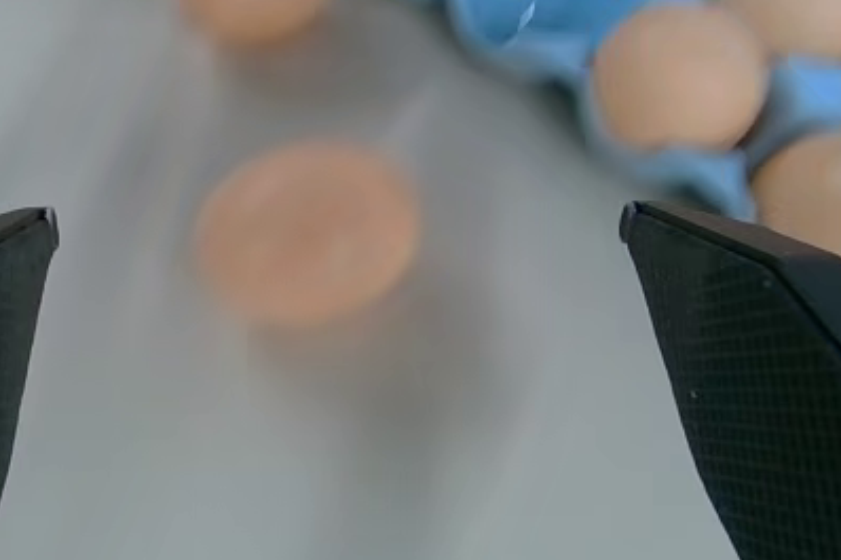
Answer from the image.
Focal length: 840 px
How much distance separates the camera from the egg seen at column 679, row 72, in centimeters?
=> The egg seen at column 679, row 72 lies at roughly 20.4 centimeters from the camera.
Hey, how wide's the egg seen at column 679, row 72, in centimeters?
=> The true width of the egg seen at column 679, row 72 is 4.2 centimeters.
